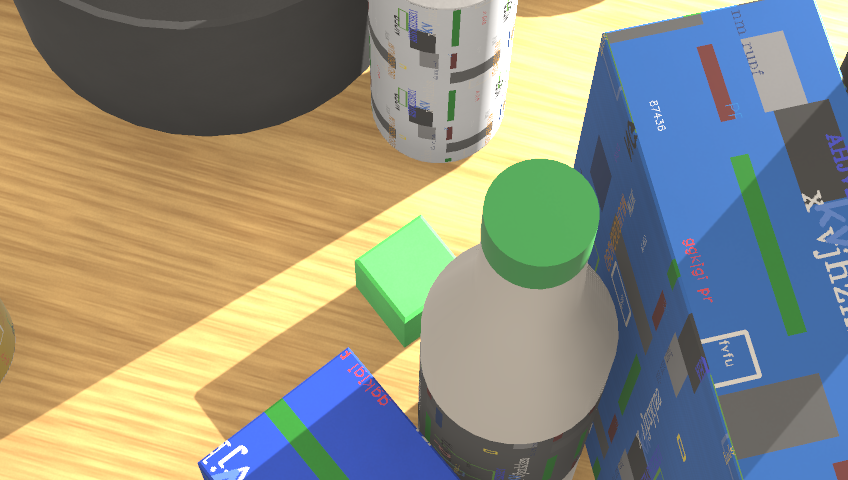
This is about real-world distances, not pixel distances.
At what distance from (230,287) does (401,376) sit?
0.075 metres

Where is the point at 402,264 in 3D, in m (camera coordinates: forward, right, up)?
(0.687, -0.008, -0.009)

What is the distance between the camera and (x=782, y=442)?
18.46 inches

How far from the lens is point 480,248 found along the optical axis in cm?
50.2

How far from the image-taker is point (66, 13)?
2.169 ft

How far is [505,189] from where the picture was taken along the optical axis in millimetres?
481

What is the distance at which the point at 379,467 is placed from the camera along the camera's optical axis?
24.16 inches

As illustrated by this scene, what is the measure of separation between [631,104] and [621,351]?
10.8 centimetres

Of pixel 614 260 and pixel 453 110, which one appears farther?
pixel 453 110

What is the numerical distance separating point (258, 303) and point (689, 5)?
8.48 inches

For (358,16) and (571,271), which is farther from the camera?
(358,16)

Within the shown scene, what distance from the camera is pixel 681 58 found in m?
0.508

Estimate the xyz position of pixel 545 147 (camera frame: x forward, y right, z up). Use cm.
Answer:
(73.8, 4.8, 3.7)

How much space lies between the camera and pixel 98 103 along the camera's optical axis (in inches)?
29.00

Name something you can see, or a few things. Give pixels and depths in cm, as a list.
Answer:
- bottle [519, 333]: 52.1 cm

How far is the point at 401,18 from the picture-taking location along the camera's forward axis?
2.064 ft

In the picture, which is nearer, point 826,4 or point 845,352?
point 845,352

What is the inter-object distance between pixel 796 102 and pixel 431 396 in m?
0.153
